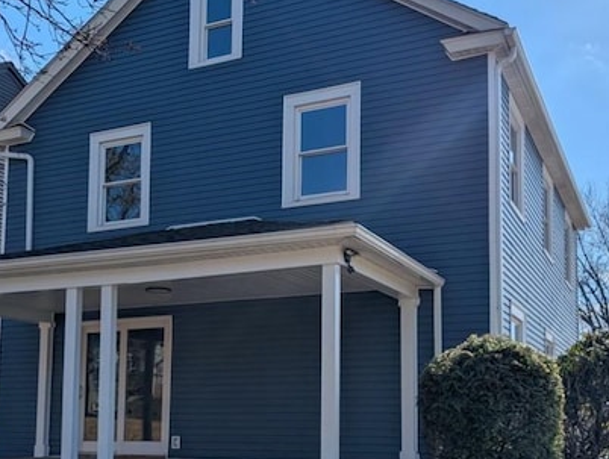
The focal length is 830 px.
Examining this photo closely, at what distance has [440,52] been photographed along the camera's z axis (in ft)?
34.3

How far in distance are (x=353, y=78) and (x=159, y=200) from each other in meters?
3.27

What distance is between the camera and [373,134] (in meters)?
10.7

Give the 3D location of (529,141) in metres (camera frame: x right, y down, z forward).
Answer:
(3.40, -1.32, 12.80)

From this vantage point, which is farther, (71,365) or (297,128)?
(297,128)

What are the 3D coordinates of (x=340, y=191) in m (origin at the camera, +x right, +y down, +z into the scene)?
(0.46, -0.48, 10.78)

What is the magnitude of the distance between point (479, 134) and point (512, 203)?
1.27 meters

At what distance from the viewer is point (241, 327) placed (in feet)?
36.3

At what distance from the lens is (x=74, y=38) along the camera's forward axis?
5.89 meters

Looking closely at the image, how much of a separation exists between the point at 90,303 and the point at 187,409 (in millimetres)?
2053

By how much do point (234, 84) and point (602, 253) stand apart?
894 inches

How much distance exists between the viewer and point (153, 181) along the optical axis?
39.4 ft

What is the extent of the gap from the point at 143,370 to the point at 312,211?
3.40 metres

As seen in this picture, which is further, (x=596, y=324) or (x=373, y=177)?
(x=596, y=324)

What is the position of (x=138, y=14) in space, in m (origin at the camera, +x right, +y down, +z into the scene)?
(-2.50, -3.24, 12.66)

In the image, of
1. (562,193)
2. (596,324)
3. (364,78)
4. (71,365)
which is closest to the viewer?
(71,365)

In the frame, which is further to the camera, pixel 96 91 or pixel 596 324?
pixel 596 324

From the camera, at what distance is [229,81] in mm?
11746

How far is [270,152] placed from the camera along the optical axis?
11239 mm

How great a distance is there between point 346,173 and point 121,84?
159 inches

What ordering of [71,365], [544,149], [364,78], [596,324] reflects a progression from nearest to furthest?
[71,365]
[364,78]
[544,149]
[596,324]

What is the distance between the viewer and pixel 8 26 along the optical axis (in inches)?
221

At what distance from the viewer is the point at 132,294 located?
10830 millimetres
